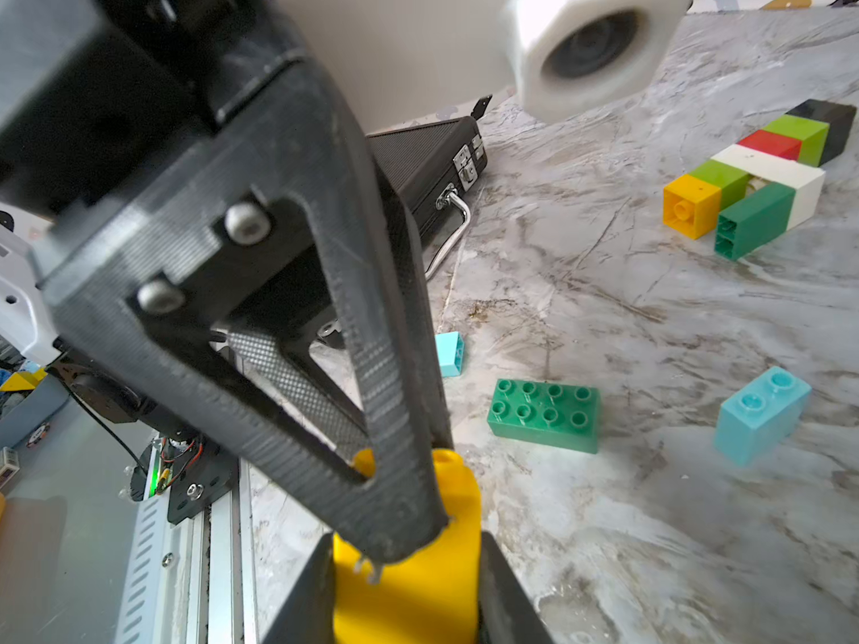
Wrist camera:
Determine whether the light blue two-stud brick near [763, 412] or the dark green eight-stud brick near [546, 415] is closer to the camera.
the light blue two-stud brick

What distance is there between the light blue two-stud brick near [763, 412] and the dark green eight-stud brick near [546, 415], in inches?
about 3.9 inches

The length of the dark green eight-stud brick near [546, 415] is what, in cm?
about 6.4 centimeters

